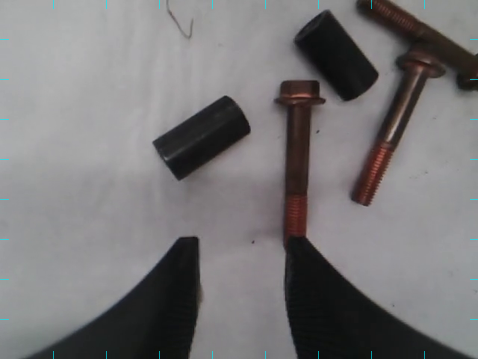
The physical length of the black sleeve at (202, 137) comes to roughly 0.04 meters.
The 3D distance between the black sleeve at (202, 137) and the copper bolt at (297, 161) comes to 0.04 meters.
